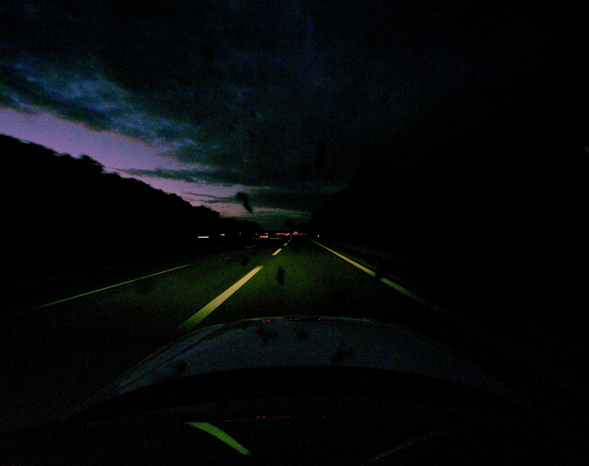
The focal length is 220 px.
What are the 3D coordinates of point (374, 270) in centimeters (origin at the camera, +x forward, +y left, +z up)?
(882, -304, -152)

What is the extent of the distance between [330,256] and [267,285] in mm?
8339

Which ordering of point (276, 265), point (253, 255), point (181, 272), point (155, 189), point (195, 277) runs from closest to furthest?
point (195, 277), point (181, 272), point (276, 265), point (253, 255), point (155, 189)

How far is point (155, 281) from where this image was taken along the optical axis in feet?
24.2

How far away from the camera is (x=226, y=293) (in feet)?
18.7

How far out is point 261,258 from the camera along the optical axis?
13.8 metres

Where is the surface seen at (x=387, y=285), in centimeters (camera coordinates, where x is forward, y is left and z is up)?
(633, -254, -151)

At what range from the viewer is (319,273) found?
8.29 meters

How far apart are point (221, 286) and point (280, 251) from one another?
41.6ft

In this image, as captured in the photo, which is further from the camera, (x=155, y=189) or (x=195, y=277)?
(x=155, y=189)

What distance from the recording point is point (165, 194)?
65988mm

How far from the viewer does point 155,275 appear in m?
8.65

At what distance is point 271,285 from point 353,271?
366cm

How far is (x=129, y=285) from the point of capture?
22.4 ft

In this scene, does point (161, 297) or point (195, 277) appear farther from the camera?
point (195, 277)

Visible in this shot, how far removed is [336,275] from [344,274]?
39 centimetres

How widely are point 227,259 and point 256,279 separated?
6961mm

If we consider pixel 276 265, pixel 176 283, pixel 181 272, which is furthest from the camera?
pixel 276 265

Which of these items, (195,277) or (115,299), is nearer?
(115,299)

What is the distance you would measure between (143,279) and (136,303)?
321 cm

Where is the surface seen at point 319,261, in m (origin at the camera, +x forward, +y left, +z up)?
(11.83, -1.10, -1.58)

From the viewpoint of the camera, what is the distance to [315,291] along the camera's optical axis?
577 cm

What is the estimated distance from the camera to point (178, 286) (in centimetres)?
663
